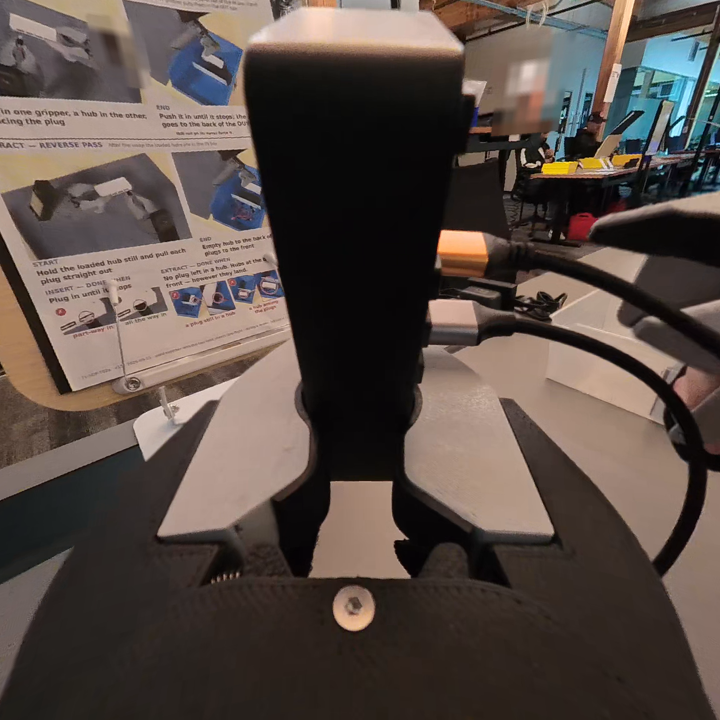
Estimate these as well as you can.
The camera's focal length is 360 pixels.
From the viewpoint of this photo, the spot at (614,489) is 0.363 meters away.
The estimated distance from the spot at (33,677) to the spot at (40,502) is 0.465 meters.
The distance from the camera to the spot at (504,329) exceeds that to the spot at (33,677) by 0.055 meters.
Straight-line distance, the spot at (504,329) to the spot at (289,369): 0.063 meters.
